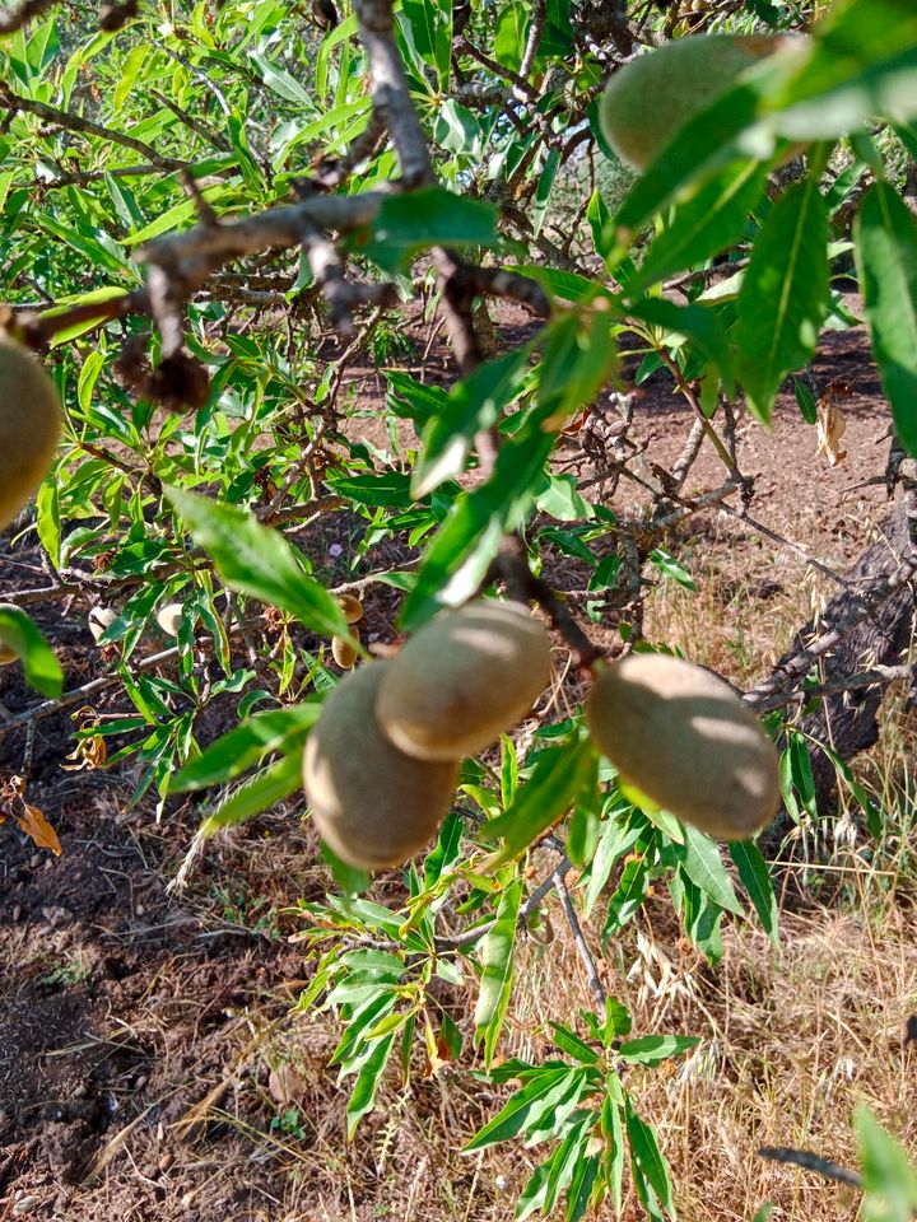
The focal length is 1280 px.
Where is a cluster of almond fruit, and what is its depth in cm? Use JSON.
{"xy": [490, 695], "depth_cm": 22.9}
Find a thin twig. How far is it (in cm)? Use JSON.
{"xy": [580, 941], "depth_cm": 50.2}
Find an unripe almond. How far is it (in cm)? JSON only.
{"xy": [369, 779], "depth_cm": 24.0}
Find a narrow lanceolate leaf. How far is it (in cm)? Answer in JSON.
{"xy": [782, 294], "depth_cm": 25.6}
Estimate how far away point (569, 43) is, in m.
0.502
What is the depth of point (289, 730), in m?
0.251
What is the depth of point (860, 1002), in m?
0.695
